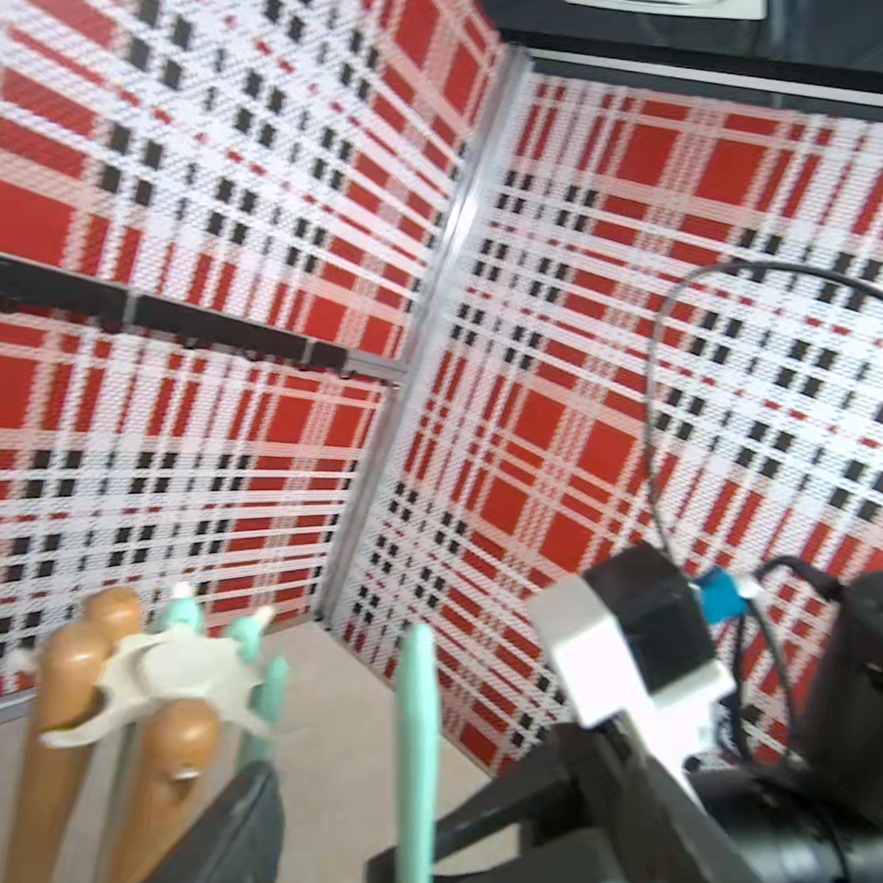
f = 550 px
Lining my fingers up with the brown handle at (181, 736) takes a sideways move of 0.081m left.
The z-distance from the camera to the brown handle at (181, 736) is 0.166m.
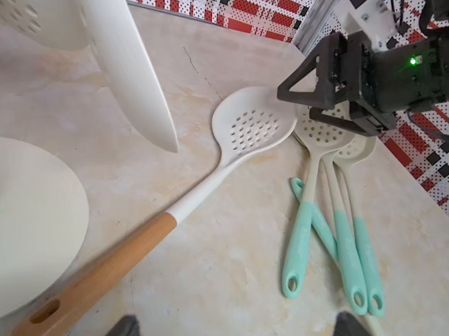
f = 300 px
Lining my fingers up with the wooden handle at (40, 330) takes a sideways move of 0.109m left.
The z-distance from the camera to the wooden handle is 0.167m.
